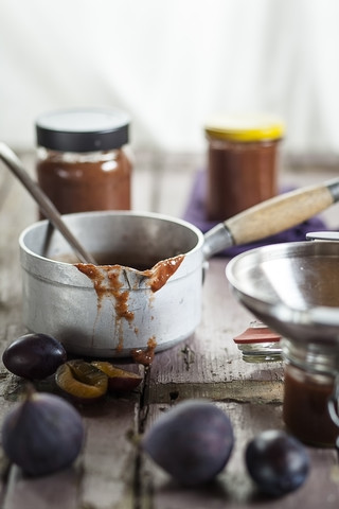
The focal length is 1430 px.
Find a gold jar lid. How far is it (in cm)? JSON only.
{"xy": [245, 127], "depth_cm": 127.7}
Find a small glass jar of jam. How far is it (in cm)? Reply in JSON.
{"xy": [85, 159], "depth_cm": 118.3}
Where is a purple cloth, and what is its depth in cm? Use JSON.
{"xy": [207, 225], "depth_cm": 127.2}
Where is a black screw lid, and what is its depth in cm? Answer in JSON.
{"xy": [83, 129], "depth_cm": 117.2}
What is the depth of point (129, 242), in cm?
109.0
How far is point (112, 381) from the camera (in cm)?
95.7
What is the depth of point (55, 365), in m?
0.970
